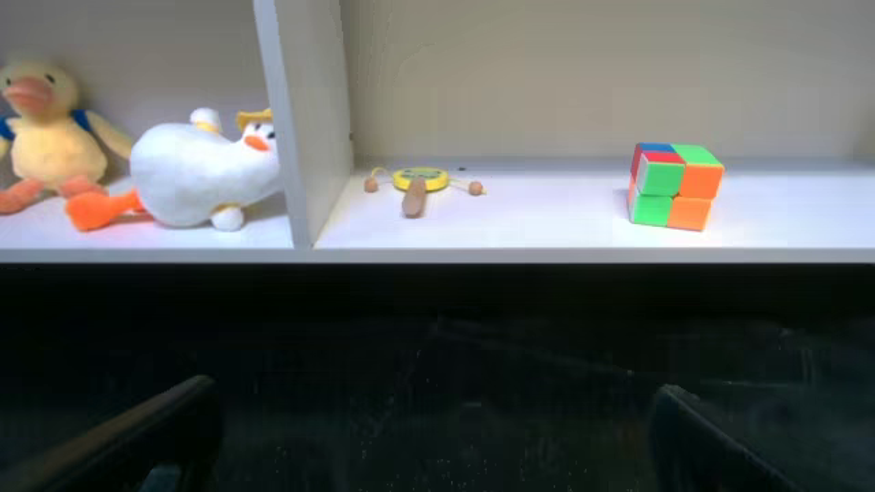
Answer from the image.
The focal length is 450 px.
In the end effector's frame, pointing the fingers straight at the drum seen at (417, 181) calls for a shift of 2.1cm left and 6.0cm down.
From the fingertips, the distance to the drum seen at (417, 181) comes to 31.0cm.
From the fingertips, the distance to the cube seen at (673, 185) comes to 28.7cm.
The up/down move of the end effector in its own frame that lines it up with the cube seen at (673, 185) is 3.6cm down.
